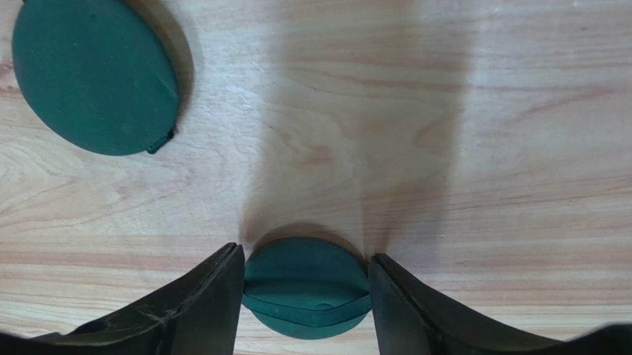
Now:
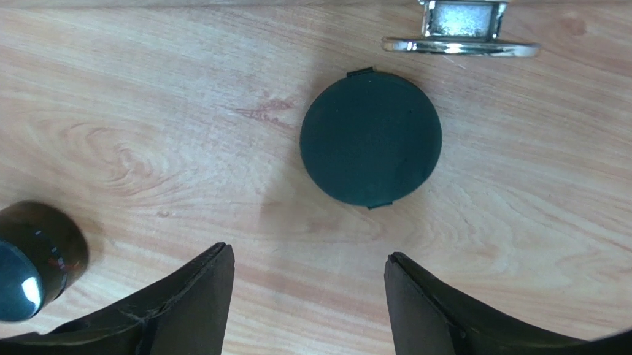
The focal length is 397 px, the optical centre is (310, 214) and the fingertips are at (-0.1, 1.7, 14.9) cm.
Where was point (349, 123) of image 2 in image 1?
[52, 60]
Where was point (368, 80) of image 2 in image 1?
out of view
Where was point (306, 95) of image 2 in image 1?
[10, 46]
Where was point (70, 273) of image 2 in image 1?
out of view
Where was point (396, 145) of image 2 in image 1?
[112, 63]
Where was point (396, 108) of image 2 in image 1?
[81, 16]
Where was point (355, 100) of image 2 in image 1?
[39, 28]
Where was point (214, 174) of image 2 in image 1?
[4, 169]
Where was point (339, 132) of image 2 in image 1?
[51, 75]
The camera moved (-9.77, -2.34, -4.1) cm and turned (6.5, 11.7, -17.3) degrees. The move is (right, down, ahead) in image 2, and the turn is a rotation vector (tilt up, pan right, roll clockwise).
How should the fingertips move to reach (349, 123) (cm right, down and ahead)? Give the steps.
Same point in image 1: (52, 60)
Lens distortion: small
Without the rotation = (52, 60) rotated by (-6.5, -11.7, 17.3) degrees = (-2, 2)
Disparity in x = -2 - 349 = -351 px
Pixels from centre = -2 - 310 = -312 px
Depth = (focal length * move right - pixels from centre * move ahead) / disparity = (397 * (-9.77) - (-312) * (-4.1)) / (-351) = (-3878.69 - 1279.2) / (-351) = -5157.89 / (-351) = 14.7 cm
Right of the camera = (x - centre x) * depth / focal length = (349 - 310) * 14.7 / 397 = 1.4 cm
Down from the camera = (y - centre y) * depth / focal length = (123 - 214) * 14.7 / 397 = -3.4 cm
Offset = (right, down, depth) - fingertips = (1.4, -3.4, 14.7) - (-0.1, 1.7, 14.9) = (1.5, -5.1, -0.2) cm
Would the fingertips close on that exact spot? no
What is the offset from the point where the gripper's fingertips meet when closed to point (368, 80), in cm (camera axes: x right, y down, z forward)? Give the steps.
Same point in image 1: out of view, so can't triangulate
Depth ~ 14.1 cm
Right of the camera = (x - centre x) * depth / focal length = (368 - 310) * 14.1 / 397 = 2.1 cm
Down from the camera = (y - centre y) * depth / focal length = (80 - 214) * 14.1 / 397 = -4.8 cm
Offset = (right, down, depth) - fingertips = (2.1, -4.8, 14.1) - (-0.1, 1.7, 14.9) = (2.2, -6.5, -0.8) cm
Would the fingertips close on that exact spot? no
